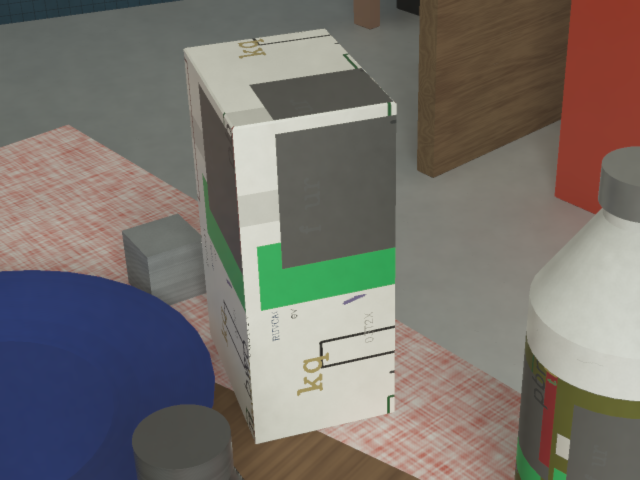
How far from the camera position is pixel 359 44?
3378mm

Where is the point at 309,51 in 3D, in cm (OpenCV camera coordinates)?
(-0.5, -8.3, 50.1)

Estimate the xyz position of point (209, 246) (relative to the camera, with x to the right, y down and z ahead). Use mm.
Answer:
(-53, 3, 540)

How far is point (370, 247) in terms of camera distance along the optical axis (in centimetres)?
48.1

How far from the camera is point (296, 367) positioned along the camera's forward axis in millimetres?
500

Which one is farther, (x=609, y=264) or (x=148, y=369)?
(x=148, y=369)

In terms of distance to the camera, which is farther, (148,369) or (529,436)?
(148,369)

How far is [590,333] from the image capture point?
37.2cm

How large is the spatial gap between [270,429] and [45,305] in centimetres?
15.7

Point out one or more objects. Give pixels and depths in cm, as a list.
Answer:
- cube (165, 259): 60.1 cm

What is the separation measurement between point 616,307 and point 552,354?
0.096 ft

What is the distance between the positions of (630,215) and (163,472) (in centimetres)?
16.7

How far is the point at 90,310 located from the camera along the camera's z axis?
0.59 m

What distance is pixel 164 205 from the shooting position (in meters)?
0.71

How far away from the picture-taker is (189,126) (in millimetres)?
2912

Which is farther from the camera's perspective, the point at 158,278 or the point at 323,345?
the point at 158,278

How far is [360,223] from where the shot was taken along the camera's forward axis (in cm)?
47.4

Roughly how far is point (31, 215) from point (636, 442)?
1.444 feet
